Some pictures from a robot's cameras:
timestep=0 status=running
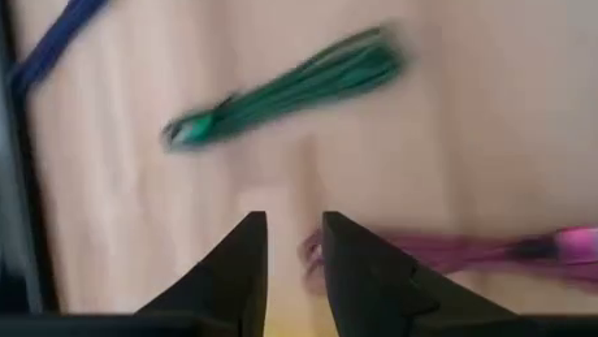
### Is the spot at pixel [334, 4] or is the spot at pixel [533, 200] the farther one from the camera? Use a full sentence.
Between the spot at pixel [334, 4] and the spot at pixel [533, 200], the one lying at greater depth is the spot at pixel [334, 4].

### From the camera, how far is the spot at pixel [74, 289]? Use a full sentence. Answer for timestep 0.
The spot at pixel [74, 289] sits 38.7 centimetres from the camera.

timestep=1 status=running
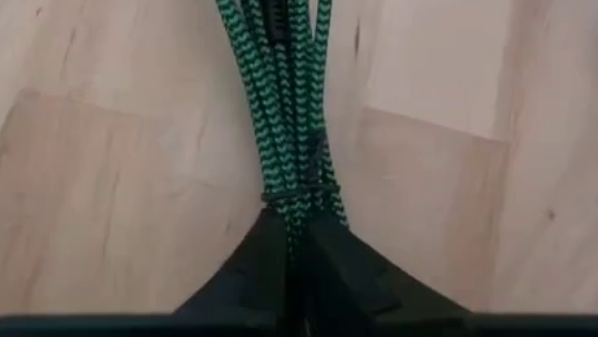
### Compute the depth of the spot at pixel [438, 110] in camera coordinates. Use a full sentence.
Looking through the camera, the spot at pixel [438, 110] is about 9.2 centimetres away.

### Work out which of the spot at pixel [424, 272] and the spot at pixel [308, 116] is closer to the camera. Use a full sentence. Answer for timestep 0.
Comparing the spot at pixel [424, 272] with the spot at pixel [308, 116], the nearer to the camera is the spot at pixel [424, 272].

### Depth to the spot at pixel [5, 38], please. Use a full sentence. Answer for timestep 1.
The distance from the camera to the spot at pixel [5, 38] is 7.9 centimetres.

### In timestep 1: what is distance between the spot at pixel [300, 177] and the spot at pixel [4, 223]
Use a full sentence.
Going straight from the spot at pixel [300, 177] to the spot at pixel [4, 223] covers 6.0 centimetres.

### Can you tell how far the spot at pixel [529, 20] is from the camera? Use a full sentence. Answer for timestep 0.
The distance between the camera and the spot at pixel [529, 20] comes out to 18.8 centimetres.

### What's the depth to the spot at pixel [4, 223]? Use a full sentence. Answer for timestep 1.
The spot at pixel [4, 223] has a depth from the camera of 7.8 centimetres.

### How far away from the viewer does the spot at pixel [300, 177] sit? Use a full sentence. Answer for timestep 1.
The spot at pixel [300, 177] appears at a camera distance of 8.8 centimetres.

